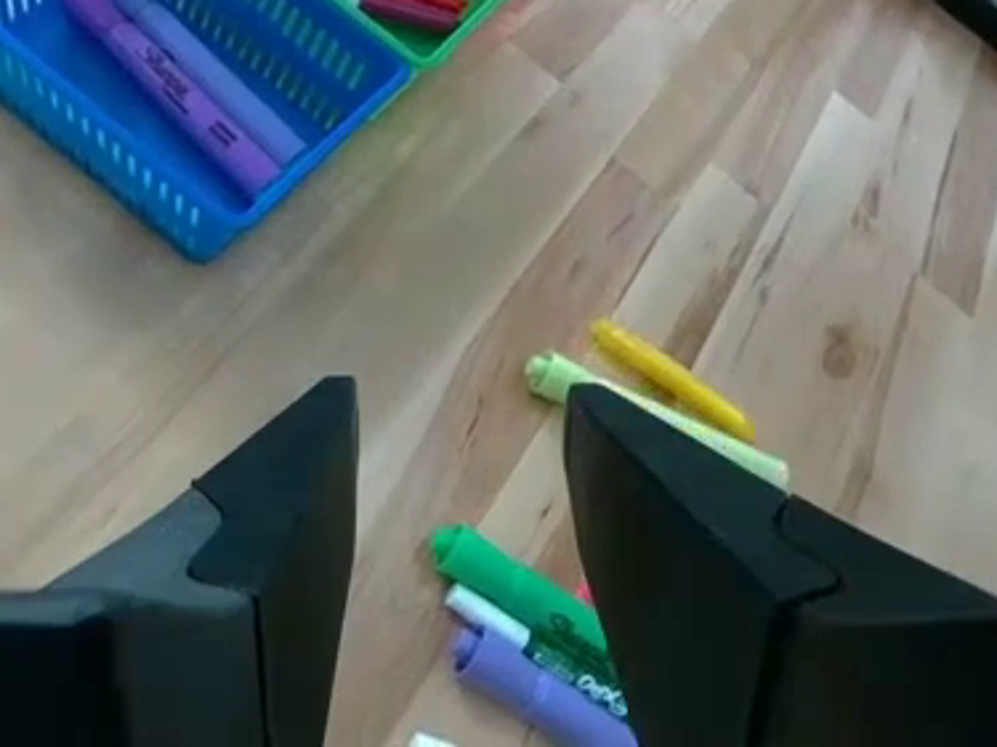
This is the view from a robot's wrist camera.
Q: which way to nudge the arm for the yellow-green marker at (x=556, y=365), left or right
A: right
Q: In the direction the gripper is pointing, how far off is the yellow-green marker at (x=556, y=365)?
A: 0.222 m
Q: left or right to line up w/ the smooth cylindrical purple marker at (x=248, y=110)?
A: left
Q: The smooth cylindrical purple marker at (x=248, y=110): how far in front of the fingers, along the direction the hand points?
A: 0.256 m
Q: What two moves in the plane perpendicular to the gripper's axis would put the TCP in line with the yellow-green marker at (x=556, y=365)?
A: right: 0.053 m, down: 0.099 m
